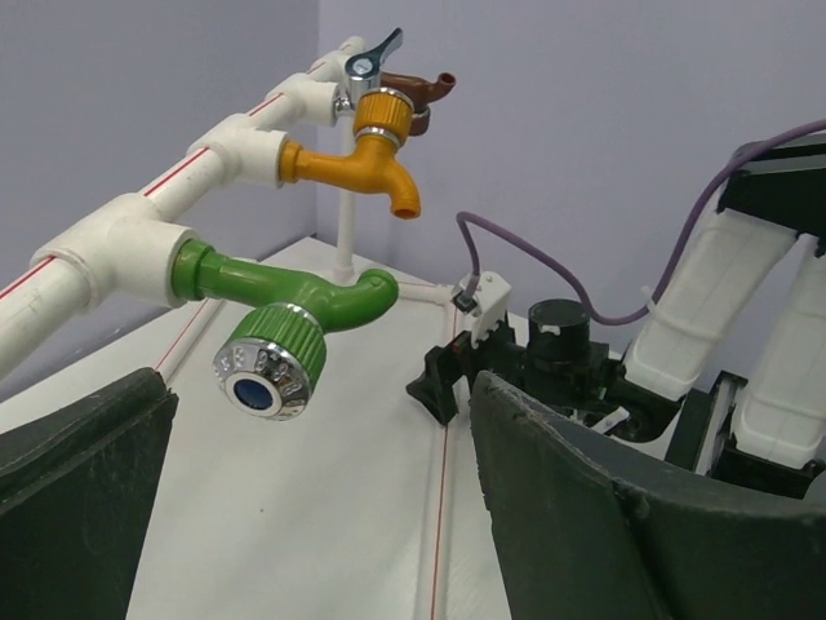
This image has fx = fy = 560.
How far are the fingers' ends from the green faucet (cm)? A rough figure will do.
About 5 cm
